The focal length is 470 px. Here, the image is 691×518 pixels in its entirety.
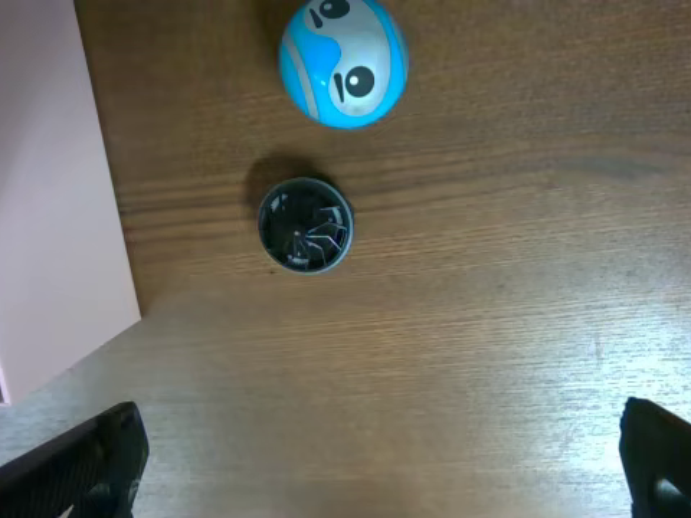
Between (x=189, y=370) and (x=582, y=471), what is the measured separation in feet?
0.87

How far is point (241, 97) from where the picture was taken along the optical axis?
0.861ft

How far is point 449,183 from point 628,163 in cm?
9.7

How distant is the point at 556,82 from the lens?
0.783 ft

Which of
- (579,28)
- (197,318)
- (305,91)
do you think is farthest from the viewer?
(197,318)

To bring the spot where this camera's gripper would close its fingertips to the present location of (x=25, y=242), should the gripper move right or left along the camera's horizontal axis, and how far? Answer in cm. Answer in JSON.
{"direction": "left", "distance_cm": 14.9}

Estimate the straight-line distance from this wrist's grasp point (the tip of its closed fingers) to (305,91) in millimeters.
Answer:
158

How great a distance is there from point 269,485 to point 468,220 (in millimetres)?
226

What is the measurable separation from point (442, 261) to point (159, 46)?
199 mm

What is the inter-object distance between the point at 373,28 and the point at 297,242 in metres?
0.11

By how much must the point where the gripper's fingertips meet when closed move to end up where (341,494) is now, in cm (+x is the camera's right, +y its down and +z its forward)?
(-0.7, 12.7, 22.6)

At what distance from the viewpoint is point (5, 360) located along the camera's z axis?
203 mm

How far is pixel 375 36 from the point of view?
194mm

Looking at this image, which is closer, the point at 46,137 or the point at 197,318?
the point at 46,137

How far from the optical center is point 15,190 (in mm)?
212

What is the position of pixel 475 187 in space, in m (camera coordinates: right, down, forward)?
(0.073, -0.040, 0.258)

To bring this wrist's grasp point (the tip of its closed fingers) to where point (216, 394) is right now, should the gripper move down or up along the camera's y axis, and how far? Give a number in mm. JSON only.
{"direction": "down", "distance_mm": 55}

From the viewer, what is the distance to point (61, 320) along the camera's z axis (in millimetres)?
236

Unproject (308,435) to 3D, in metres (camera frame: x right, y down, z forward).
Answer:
(-0.024, 0.117, 0.312)

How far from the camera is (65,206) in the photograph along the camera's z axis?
243 mm

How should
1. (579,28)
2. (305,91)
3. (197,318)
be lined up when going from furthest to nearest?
(197,318) → (579,28) → (305,91)

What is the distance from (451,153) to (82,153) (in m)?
0.20

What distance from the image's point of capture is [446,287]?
27.4 cm

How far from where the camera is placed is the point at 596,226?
0.834ft

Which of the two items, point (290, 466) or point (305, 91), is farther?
point (290, 466)

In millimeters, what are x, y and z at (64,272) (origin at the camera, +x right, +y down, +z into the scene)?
(-140, 7, 239)

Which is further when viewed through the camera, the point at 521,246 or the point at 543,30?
the point at 521,246
